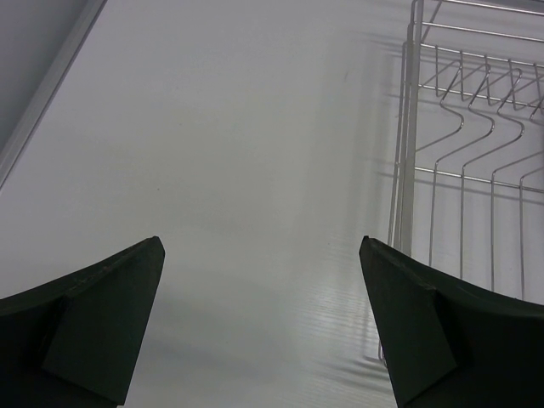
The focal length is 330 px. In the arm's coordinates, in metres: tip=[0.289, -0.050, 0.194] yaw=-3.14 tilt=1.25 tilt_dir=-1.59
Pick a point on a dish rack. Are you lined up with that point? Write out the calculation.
Dish rack: pixel (467, 212)
Going straight down, the gripper lands at: (257, 295)
Offset right in the image: about 0.226 m
Offset up in the image: about 0.085 m
Image right, in the arm's axes = (cos(yaw), sin(yaw)) = (cos(-3.14), sin(-3.14)) = (-1.000, -0.002)
Image up, in the arm's axes = (-sin(yaw), cos(yaw)) = (0.002, -1.000)
Move = offset right * image right + offset up * image up = 0.226 * (-1.000, -0.002) + 0.085 * (0.002, -1.000) = (-0.226, -0.085) m
Target = tip + move = (0.289, -0.050) + (-0.226, -0.085) = (0.063, -0.135) m
Distance to move = sqrt((-0.226)^2 + (-0.085)^2) = 0.241 m
Lined up (within 0.02 m)? 0.241 >= 0.02, so no
